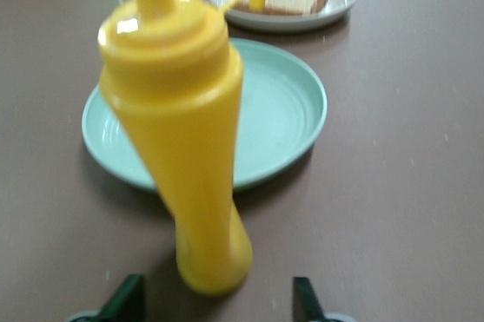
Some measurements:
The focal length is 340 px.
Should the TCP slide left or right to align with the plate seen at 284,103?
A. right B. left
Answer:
A. right
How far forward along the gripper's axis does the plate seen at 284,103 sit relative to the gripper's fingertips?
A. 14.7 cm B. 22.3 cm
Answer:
A. 14.7 cm
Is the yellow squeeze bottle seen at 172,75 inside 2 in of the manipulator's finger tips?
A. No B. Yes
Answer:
A. No
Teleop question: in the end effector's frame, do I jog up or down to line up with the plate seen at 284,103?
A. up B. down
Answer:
A. up
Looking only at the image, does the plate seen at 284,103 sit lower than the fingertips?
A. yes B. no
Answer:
B. no
